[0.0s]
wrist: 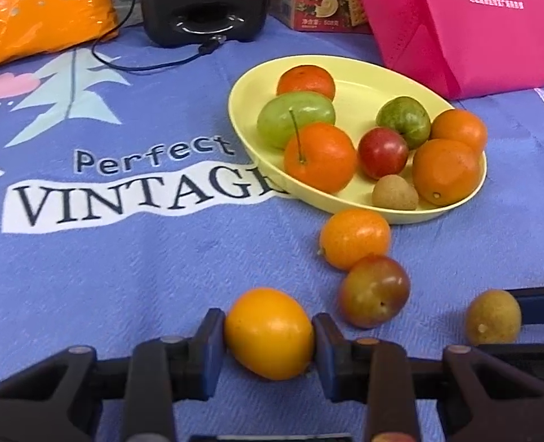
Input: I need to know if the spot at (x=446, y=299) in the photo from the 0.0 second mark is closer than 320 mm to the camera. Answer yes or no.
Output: Yes.
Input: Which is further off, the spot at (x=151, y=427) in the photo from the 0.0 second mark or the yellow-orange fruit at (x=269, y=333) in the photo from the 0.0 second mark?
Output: yellow-orange fruit at (x=269, y=333) in the photo from the 0.0 second mark
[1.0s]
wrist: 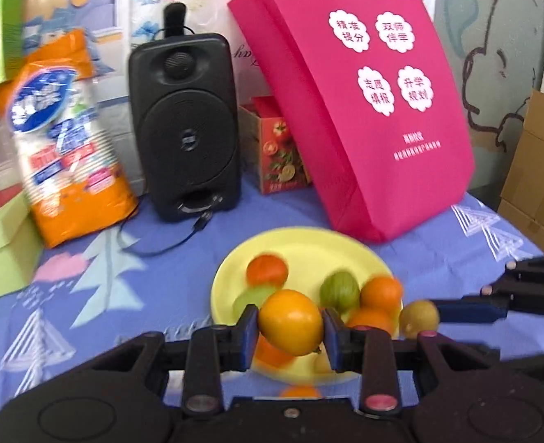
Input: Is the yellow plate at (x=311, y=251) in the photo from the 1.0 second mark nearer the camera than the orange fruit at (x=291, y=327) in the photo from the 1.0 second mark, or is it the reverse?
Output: orange fruit
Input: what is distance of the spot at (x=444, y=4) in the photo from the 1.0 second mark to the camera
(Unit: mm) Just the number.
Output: 478
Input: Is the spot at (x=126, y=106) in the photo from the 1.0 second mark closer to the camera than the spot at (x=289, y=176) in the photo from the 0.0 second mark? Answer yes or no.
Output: No.
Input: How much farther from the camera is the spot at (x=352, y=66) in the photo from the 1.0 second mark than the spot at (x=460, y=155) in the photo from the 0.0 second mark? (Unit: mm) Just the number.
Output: 116
